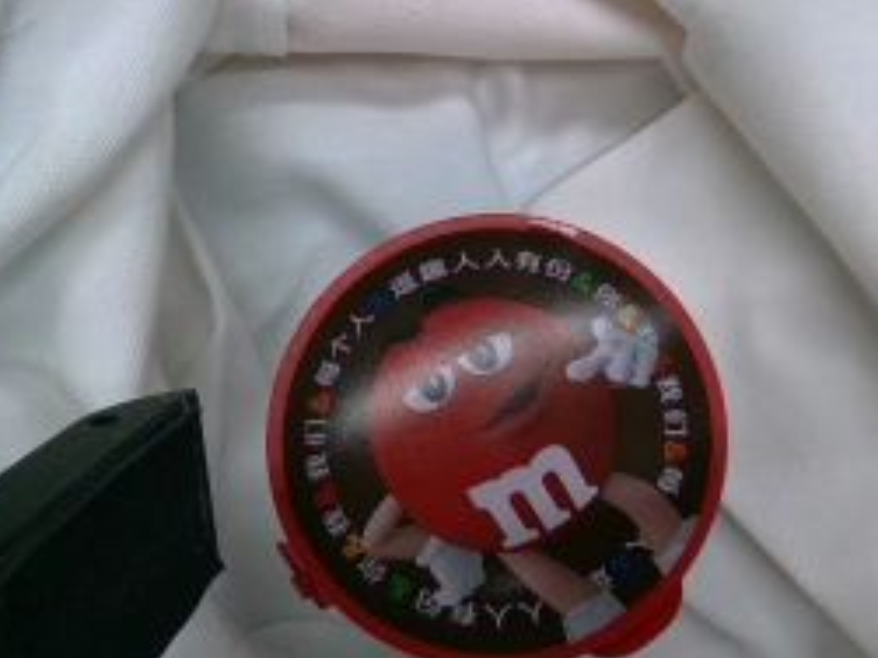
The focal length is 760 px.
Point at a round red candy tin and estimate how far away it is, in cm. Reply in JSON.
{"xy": [494, 425], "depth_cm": 10.5}
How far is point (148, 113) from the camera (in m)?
0.14
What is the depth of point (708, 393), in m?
0.11
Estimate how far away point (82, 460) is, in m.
0.07
